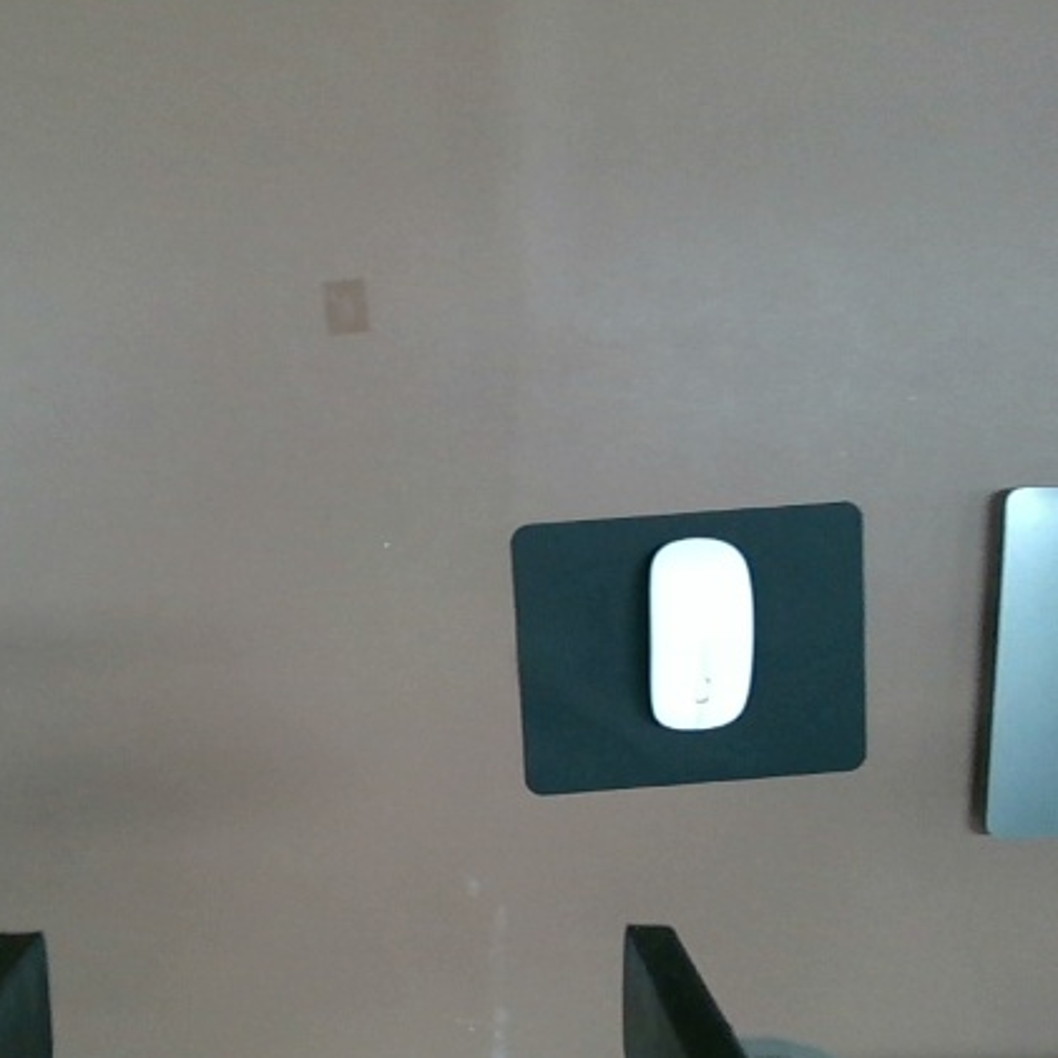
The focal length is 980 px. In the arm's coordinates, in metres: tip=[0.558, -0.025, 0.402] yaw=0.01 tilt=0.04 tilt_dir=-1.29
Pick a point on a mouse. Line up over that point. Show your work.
Mouse: pixel (699, 574)
Going straight down, the gripper lands at: (378, 599)
Error right in the image ≈ 0.186 m
Error up in the image ≈ 0.011 m
Image right, in the arm's axes = (cos(yaw), sin(yaw)) = (cos(0.01), sin(0.01)) = (1.000, 0.010)
Image up, in the arm's axes = (-sin(yaw), cos(yaw)) = (-0.010, 1.000)
Move = error right * image right + error up * image up = 0.186 * (1.000, 0.010) + 0.011 * (-0.010, 1.000) = (0.186, 0.013) m
Goal = tip + move = (0.558, -0.025) + (0.186, 0.013) = (0.744, -0.012) m
Length of the move = sqrt(0.186^2 + 0.013^2) = 0.186 m
Lined up before moving (within 0.02 m)? 0.186 >= 0.02, so no
